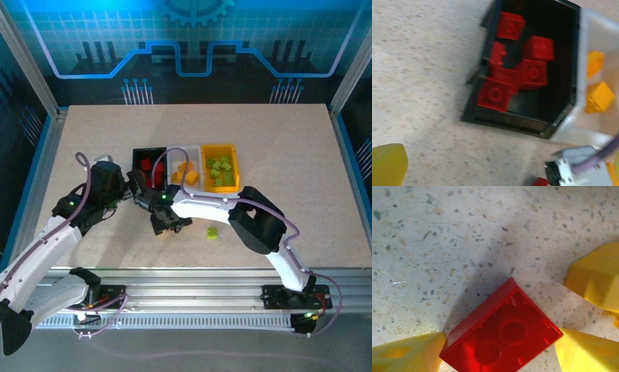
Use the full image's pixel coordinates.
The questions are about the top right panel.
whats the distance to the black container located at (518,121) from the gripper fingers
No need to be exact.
6 inches
